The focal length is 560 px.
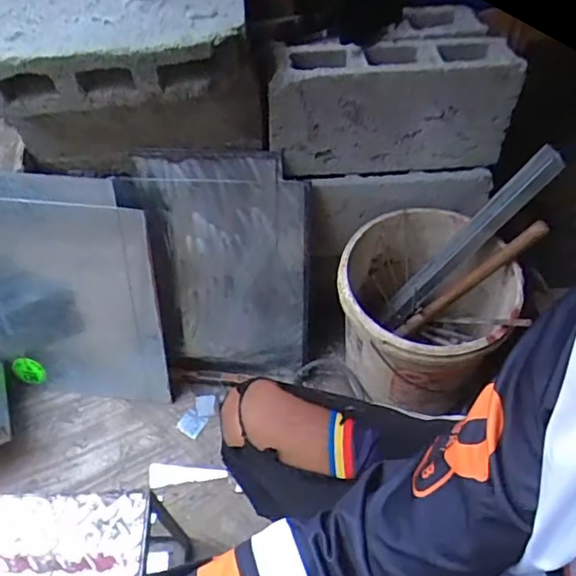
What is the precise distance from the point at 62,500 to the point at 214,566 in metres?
0.479

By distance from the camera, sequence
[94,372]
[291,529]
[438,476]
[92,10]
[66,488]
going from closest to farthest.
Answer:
[438,476], [291,529], [92,10], [66,488], [94,372]

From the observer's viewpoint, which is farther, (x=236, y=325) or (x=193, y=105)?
(x=236, y=325)

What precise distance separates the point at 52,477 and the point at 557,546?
3.499 feet

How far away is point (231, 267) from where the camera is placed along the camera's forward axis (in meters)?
1.110

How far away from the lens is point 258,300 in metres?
1.172

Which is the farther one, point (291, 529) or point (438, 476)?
point (291, 529)

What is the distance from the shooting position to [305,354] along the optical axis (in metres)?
1.246

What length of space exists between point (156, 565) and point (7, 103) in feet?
2.707

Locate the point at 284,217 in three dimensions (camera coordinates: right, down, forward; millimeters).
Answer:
(-6, -133, 1048)

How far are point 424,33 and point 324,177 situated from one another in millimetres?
294

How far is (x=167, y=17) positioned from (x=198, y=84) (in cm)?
9.9

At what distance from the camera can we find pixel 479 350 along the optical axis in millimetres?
880

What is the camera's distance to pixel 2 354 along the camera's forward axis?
47.68 inches

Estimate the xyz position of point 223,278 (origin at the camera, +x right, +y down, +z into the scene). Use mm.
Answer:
(-130, -19, 1128)

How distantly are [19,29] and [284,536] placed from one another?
754 millimetres

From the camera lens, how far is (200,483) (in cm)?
111.3

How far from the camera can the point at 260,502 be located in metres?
0.614

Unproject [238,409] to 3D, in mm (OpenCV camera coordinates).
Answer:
(-54, 130, 601)

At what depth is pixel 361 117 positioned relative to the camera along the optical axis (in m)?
0.950

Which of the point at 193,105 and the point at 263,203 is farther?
the point at 263,203

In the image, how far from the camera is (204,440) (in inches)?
46.19

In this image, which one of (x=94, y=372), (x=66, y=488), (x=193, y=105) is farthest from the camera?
(x=94, y=372)
